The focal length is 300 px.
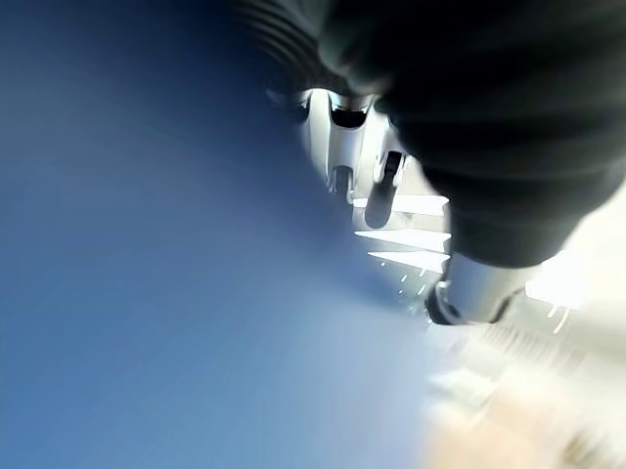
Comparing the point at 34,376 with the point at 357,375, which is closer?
the point at 34,376

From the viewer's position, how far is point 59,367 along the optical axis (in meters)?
0.048

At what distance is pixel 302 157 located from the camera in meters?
0.089

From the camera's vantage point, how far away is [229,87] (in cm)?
6.6

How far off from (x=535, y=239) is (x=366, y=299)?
0.064 meters

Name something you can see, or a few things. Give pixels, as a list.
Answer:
- blue cover [148, 274]

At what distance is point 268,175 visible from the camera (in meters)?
0.079

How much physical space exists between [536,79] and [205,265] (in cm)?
6.6

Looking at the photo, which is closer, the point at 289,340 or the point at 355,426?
the point at 289,340

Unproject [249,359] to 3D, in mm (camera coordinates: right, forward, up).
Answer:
(-17, 77, -27)

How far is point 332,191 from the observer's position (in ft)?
0.343

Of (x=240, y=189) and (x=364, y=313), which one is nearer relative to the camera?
(x=240, y=189)

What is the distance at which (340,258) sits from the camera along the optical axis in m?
0.112

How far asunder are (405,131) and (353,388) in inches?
3.84

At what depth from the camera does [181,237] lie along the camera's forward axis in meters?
0.060

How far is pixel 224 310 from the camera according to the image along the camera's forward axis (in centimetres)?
7.0

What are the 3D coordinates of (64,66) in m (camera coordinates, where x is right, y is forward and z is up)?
(-0.037, 0.044, 0.027)

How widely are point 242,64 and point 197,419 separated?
80 mm
